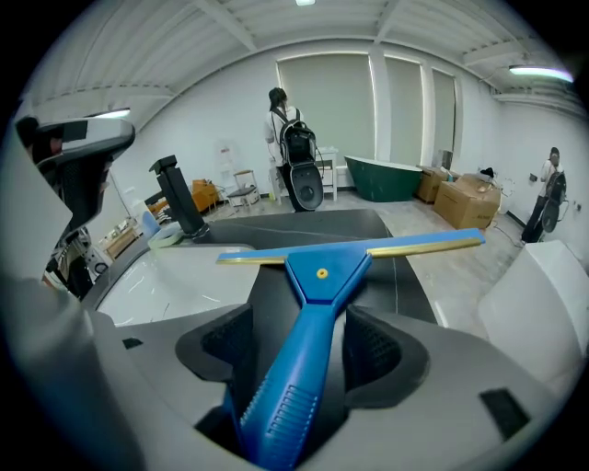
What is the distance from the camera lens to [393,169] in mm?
1822

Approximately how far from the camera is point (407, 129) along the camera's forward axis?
2064 mm

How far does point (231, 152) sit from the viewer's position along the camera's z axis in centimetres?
267.7

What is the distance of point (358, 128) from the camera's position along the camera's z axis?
2.304m

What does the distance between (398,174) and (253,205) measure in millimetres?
2864

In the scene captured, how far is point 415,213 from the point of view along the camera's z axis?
1.861 m

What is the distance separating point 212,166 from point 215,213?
4.043ft

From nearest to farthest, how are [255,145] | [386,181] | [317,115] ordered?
[386,181] → [317,115] → [255,145]

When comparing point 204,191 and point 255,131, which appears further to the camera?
point 204,191

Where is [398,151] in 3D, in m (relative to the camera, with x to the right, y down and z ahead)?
(2.210, -1.898, 2.398)

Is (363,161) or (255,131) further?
(255,131)

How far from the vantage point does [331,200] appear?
102.07 inches

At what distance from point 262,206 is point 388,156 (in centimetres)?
288.7

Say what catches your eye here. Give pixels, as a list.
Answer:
- squeegee handle [305, 350]

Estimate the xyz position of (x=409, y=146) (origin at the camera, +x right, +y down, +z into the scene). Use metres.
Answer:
(2.483, -2.008, 2.267)

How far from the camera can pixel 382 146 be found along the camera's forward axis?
2323 millimetres

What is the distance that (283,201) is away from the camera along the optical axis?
2911mm

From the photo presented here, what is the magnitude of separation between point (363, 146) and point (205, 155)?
12.149 feet
